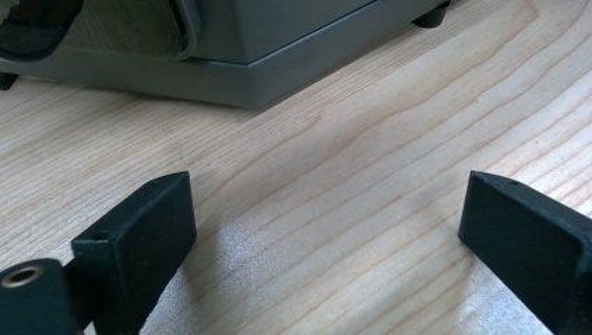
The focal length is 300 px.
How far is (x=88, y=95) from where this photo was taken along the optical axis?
16.2cm

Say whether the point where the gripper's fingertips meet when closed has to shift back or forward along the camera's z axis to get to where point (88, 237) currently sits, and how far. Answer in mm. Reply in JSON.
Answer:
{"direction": "back", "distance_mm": 53}

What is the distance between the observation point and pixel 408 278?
0.371 feet

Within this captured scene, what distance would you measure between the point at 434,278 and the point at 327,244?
1.64 inches

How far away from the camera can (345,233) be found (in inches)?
4.80

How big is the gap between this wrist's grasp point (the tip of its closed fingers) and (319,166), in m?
0.025

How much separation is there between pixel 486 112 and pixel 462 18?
0.243ft

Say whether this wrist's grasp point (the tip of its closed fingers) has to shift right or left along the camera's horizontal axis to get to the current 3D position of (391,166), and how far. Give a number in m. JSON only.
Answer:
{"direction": "right", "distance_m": 0.033}

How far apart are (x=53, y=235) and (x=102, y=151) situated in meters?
0.042

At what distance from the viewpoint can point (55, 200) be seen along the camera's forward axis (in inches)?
5.24

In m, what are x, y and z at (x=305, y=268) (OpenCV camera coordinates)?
(0.003, 0.039, 0.116)

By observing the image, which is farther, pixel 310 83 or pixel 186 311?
pixel 310 83

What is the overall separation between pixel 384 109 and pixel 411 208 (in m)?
0.053

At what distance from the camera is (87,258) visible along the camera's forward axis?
6.0 cm

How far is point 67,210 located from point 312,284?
0.110 m

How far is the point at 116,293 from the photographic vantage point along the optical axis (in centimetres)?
6.3

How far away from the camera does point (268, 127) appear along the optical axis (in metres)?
0.149

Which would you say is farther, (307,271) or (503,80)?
(503,80)

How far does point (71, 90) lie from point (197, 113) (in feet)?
0.247

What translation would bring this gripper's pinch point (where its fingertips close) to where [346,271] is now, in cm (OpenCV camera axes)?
(1.0, 3.2, 0.1)

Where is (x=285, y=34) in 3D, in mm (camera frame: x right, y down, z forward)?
(-4, -52, 118)

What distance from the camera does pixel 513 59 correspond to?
0.167 m

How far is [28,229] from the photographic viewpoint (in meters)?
0.127

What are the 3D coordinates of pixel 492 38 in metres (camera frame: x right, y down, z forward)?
(0.115, -0.076, 0.176)
